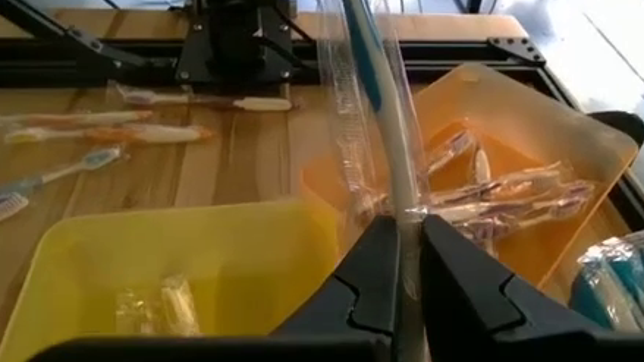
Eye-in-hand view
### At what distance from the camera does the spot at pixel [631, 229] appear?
Somewhere near 40.1 cm.

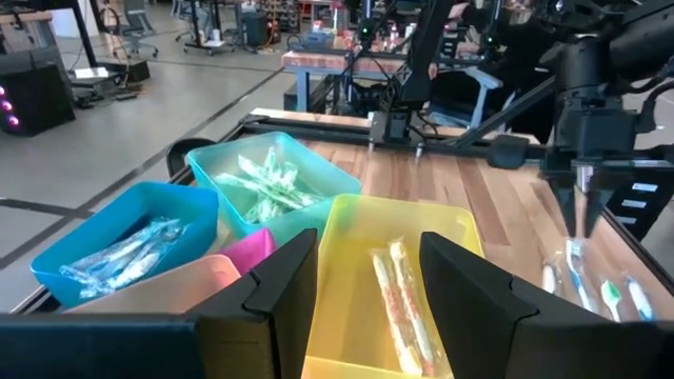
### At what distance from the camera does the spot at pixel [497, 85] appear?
Somewhere near 178.0 cm.

